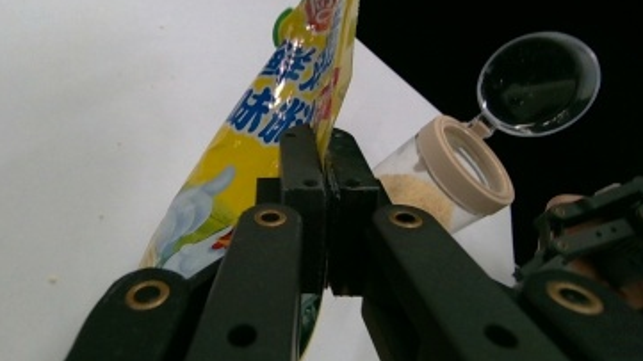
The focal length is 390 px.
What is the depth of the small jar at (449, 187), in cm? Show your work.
Physical size: about 7.4 cm
Endpoints: (421, 131), (468, 223)
Size in the image = sqrt((468 - 421)^2 + (223 - 131)^2) = 103 px
Depth = focal length * physical size / size in the image = 390 * 7.4 / 103 = 28.0 cm
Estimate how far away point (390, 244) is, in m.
0.066
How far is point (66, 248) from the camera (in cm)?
18.6
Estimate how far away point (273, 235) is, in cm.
6.9
